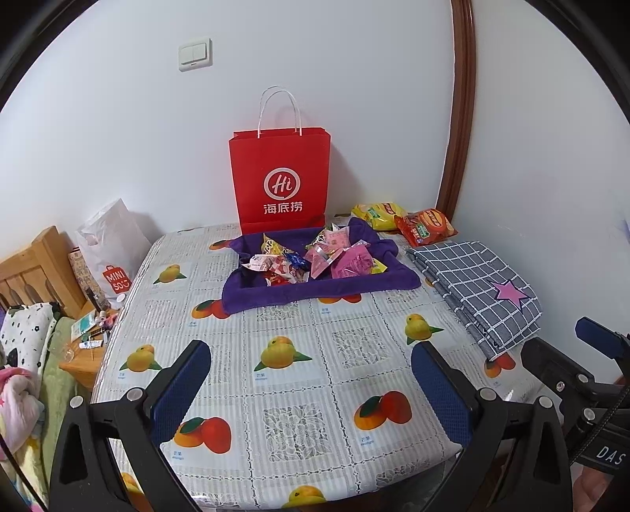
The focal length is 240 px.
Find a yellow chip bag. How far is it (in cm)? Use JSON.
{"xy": [378, 215], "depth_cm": 65.7}
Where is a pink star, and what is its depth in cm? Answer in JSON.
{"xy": [510, 294], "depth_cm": 41.7}
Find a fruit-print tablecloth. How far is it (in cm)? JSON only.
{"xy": [291, 394], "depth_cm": 30.6}
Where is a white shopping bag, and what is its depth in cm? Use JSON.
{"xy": [110, 251], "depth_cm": 49.6}
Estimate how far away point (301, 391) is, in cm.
31.0
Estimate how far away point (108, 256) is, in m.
0.50
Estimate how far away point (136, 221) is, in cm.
61.8
